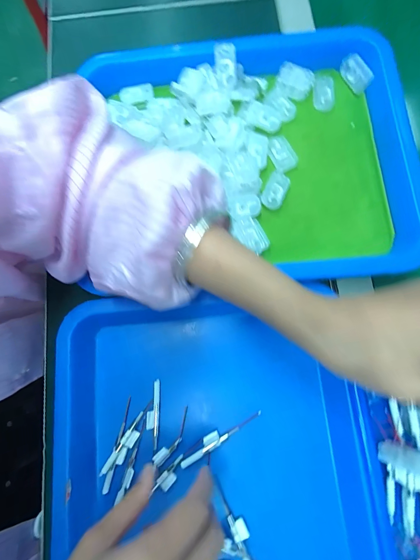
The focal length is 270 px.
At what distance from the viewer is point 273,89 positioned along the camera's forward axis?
0.977 ft

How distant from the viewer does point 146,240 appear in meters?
0.150

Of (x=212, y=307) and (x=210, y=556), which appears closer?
(x=210, y=556)

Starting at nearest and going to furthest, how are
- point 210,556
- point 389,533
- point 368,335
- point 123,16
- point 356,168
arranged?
1. point 368,335
2. point 210,556
3. point 389,533
4. point 356,168
5. point 123,16

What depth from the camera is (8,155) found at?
149 mm

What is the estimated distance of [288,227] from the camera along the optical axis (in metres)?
0.270

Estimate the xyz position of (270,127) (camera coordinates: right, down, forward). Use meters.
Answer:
(0.066, -0.164, 0.291)

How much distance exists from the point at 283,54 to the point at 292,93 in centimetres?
3.9

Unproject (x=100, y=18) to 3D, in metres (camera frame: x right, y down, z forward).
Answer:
(-0.147, -0.349, 0.361)

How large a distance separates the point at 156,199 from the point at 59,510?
0.280m

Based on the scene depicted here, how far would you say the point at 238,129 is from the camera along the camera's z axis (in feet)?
0.912

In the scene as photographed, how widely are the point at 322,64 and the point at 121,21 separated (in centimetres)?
27.8

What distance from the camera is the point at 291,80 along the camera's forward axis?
29.5cm

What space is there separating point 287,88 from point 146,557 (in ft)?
1.346

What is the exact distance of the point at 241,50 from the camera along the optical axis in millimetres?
286

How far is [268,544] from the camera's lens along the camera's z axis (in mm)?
236

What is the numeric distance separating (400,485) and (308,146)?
12.63 inches

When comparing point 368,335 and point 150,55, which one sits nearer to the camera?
point 368,335

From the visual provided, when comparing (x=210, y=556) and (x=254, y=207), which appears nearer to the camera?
(x=210, y=556)

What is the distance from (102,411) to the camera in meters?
0.271

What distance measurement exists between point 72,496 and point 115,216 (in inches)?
9.89

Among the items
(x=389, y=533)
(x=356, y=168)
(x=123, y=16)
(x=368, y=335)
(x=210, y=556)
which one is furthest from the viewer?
(x=123, y=16)

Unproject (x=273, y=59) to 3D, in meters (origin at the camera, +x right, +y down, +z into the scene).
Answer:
(0.070, -0.239, 0.293)
